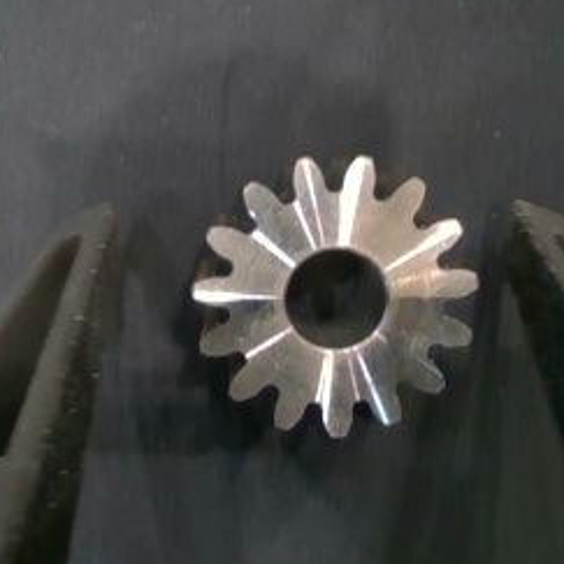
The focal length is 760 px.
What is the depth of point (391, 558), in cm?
14.2
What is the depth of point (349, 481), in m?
0.140
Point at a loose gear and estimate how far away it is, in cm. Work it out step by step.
Location: (330, 295)
Endpoints: (317, 403), (358, 158)
Span in pixels = √((358 − 317)² + (403 − 158)²) = 248 px
True span ≈ 3.8 cm
Distance = focal length × true span / span in pixels = 760 × 3.8 / 248 = 11.6 cm
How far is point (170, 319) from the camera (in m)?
0.136
